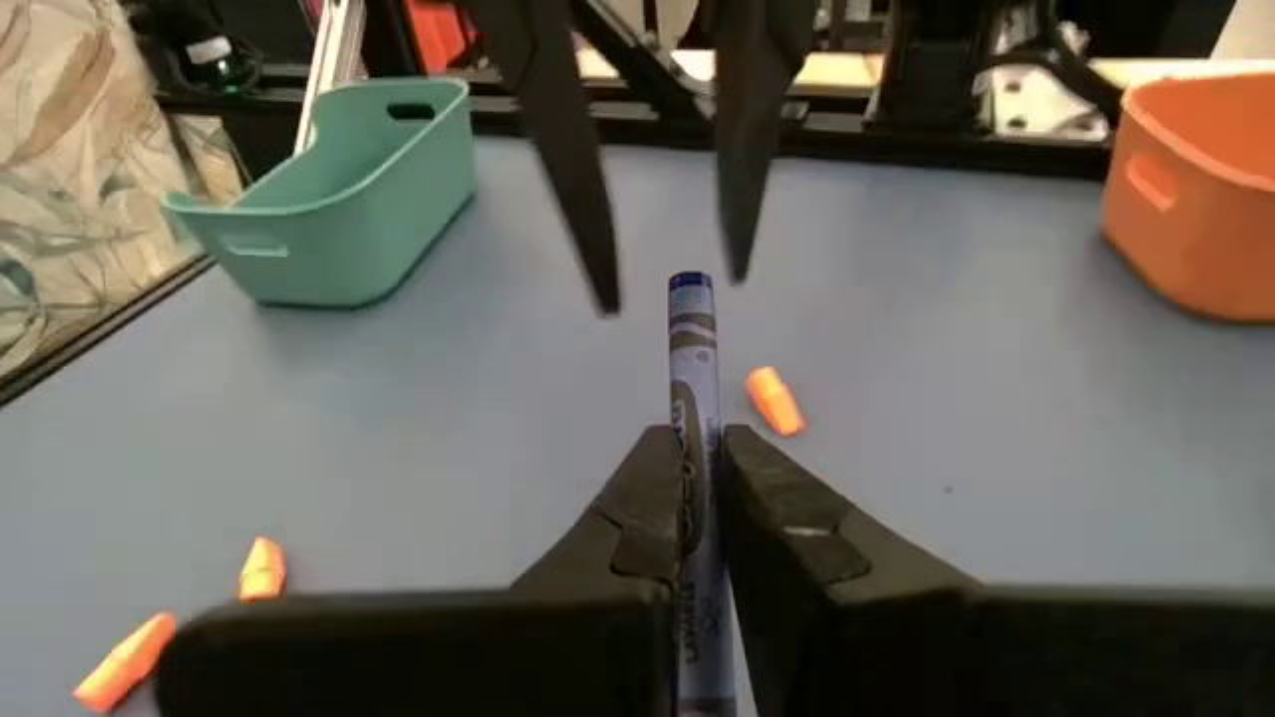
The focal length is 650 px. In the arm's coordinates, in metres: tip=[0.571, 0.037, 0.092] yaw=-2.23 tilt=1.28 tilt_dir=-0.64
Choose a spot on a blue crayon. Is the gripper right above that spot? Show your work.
Blue crayon: pixel (690, 349)
Where the gripper would land: (704, 706)
Gap right in the picture ≈ 0.000 m
Gap up in the picture ≈ 0.014 m
Picture right, in the arm's axes = (cos(yaw), sin(yaw)) = (cos(-2.23), sin(-2.23)) = (-0.612, -0.790)
Picture up, in the arm's axes = (-sin(yaw), cos(yaw)) = (0.790, -0.612)
Move = gap right × picture right + gap up × picture up = 0.000 × (-0.612, -0.790) + 0.014 × (0.790, -0.612) = (0.011, -0.009) m
New position = tip + move = (0.571, 0.037) + (0.011, -0.009) = (0.582, 0.028) m
Length of the move = √(0.011² + (-0.009)²) = 0.014 m
Lined up (within 0.02 m)? 0.014 < 0.02, so yes
